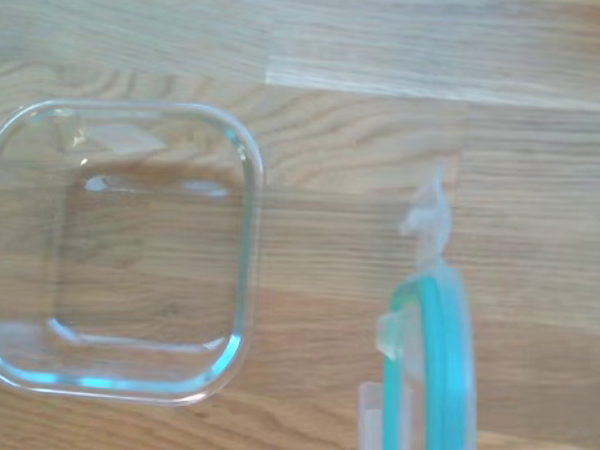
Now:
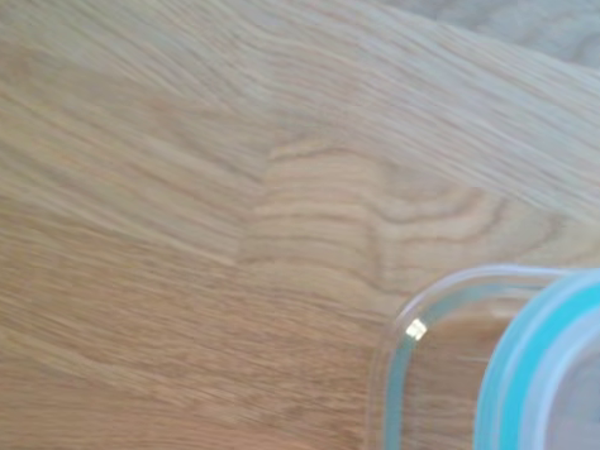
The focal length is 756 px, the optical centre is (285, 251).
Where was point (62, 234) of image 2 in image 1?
out of view
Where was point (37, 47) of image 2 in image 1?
out of view
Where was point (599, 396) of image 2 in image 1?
[207, 188]
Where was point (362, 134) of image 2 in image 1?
[40, 51]
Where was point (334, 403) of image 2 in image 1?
[43, 227]
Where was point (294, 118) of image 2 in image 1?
out of view
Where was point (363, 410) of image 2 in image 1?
[62, 227]
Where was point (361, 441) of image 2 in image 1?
[62, 248]
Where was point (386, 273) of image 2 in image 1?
[66, 137]
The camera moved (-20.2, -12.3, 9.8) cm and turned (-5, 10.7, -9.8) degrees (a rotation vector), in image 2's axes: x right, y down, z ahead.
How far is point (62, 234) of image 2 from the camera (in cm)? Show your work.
Match in image 1: out of view, so can't triangulate
Depth by eye ≈ 25.6 cm
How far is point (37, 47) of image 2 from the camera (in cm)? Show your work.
Match in image 1: out of view, so can't triangulate
Depth by eye ≈ 25.8 cm
